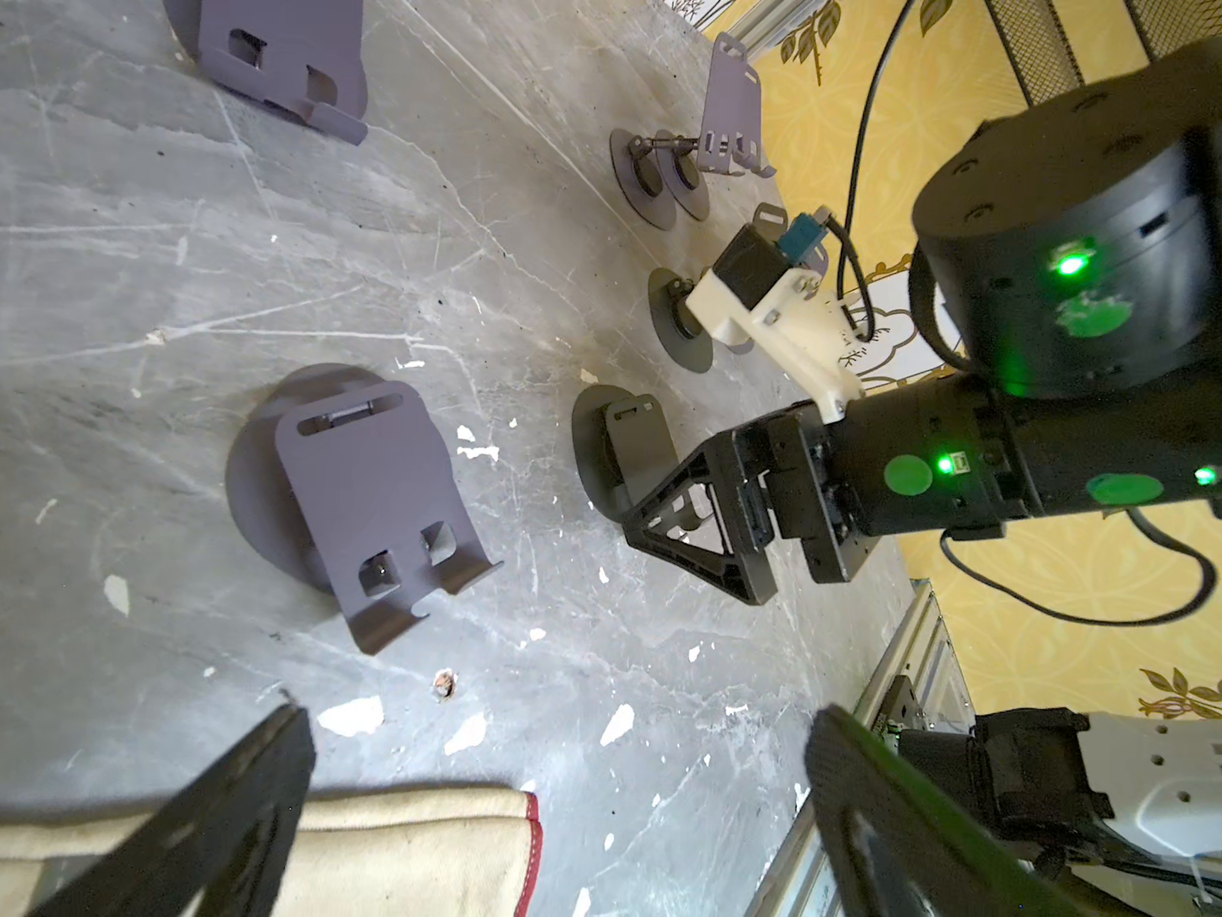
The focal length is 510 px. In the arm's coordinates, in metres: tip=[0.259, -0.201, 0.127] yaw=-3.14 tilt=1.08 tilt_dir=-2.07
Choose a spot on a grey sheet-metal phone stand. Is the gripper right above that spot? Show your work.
Grey sheet-metal phone stand: at (341, 485)
Going straight down, the gripper lands at: (325, 713)
Offset right in the image ≈ -0.014 m (as if seen from straight overhead; perspective puts the point's pixel right of the landing spot)
Offset up in the image ≈ 0.068 m
Image right, in the arm's axes = (cos(yaw), sin(yaw)) = (cos(-3.14), sin(-3.14)) = (-1.000, -0.002)
Image up, in the arm's axes = (-sin(yaw), cos(yaw)) = (0.002, -1.000)
Move = offset right × image right + offset up × image up = -0.014 × (-1.000, -0.002) + 0.068 × (0.002, -1.000) = (0.014, -0.068) m
New position = tip + move = (0.259, -0.201) + (0.014, -0.068) = (0.273, -0.269) m
Length of the move = √(0.014² + (-0.068)²) = 0.069 m
Lined up (within 0.02 m)? 0.069 ≥ 0.02, so no
